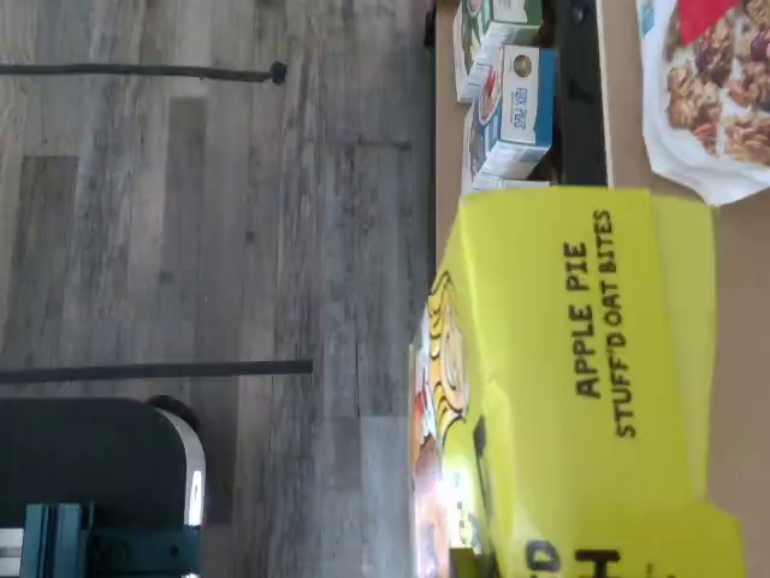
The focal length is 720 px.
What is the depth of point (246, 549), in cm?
98.1
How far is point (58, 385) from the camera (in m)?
1.015
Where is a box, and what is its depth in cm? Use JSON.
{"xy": [509, 121], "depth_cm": 84.9}
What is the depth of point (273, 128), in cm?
113.1
